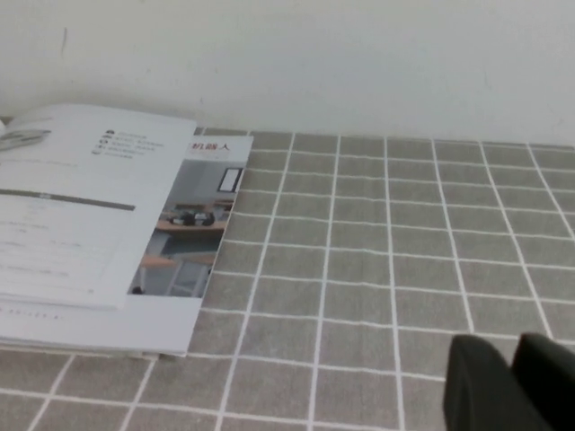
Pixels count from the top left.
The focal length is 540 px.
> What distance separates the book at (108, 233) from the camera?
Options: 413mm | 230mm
413mm
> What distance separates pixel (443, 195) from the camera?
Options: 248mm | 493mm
493mm
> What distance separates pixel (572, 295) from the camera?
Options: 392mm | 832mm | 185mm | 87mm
392mm
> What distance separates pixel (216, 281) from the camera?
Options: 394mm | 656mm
394mm
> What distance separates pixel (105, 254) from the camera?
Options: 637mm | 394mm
394mm
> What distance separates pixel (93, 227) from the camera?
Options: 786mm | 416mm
416mm
